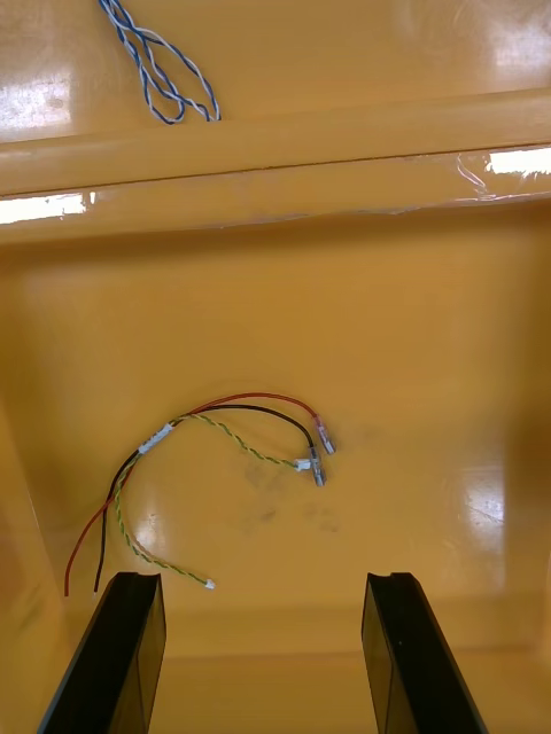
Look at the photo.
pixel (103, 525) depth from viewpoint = 0.264 metres
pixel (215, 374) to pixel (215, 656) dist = 0.196 metres
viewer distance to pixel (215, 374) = 0.232 metres
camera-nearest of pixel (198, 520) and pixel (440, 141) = Pixel (440, 141)
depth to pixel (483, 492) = 0.251 metres
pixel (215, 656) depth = 0.293 metres
